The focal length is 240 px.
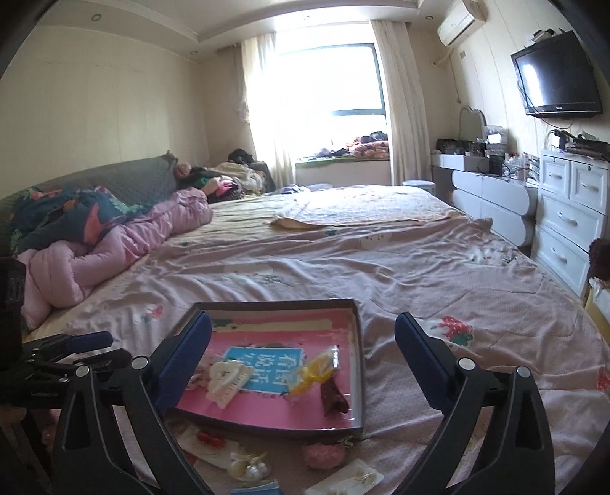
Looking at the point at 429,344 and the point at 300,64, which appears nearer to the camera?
the point at 429,344

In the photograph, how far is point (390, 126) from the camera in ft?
7.59

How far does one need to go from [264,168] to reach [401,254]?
2.45m

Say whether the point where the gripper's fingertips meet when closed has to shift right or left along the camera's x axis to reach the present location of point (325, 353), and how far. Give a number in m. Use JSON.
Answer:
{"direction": "right", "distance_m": 0.026}

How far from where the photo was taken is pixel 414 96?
6.861 feet

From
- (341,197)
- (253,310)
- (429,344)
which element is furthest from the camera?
(341,197)

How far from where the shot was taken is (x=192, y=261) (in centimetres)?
70.6

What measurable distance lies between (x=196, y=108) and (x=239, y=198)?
5.725 ft

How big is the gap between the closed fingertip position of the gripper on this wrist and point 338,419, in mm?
174

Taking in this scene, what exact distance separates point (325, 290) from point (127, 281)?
653mm

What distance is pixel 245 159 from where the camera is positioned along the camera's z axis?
2.74 m

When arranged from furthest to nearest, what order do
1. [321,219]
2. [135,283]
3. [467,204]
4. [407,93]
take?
[407,93] → [467,204] → [321,219] → [135,283]

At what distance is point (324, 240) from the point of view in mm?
687

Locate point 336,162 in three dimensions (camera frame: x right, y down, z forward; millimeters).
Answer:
(419, -1085, 2743)

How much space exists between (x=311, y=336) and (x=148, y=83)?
2.93 meters

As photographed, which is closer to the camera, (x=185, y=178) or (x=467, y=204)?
(x=467, y=204)

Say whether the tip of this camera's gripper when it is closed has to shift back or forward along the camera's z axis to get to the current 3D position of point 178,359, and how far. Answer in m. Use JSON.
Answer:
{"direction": "back", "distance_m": 0.054}

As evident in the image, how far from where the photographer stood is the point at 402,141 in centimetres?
231.4

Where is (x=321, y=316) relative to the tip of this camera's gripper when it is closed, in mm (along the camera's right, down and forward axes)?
(30, 74, 251)

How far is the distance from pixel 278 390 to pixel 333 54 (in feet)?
12.38

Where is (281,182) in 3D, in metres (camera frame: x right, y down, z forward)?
(-0.260, -0.831, 2.803)

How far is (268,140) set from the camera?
8.690 feet

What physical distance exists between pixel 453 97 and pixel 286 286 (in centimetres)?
303.2

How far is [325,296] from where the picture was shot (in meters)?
0.45

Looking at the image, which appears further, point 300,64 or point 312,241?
point 300,64

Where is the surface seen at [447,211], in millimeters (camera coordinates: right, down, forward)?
(609, -163, 838)

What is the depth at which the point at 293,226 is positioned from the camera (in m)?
0.92
